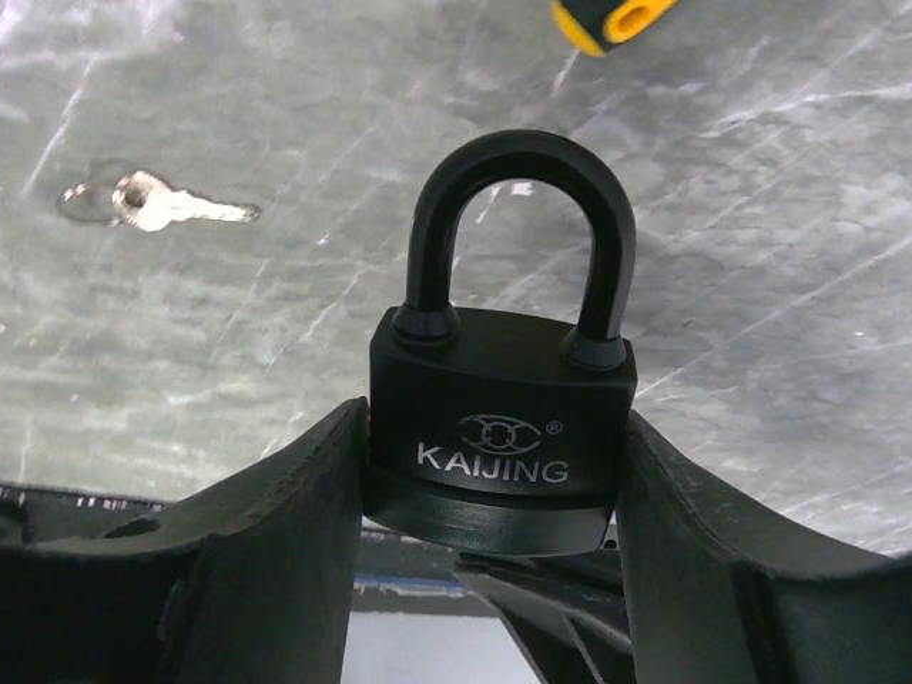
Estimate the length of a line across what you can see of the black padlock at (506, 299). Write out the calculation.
Real span ≈ 8.6 cm
Edge pixels: (492, 554), (516, 130)
Apparent span = √((516 − 492)² + (554 − 130)²) = 425 px
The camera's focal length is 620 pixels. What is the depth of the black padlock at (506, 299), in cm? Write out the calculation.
Depth = focal length × real span / apparent span = 620 × 8.6 / 425 = 12.5 cm
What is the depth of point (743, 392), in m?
0.338
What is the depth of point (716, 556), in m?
0.067
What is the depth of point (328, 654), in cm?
10.4
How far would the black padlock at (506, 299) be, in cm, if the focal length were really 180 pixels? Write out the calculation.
Depth = focal length × real span / apparent span = 180 × 8.6 / 425 = 3.6 cm
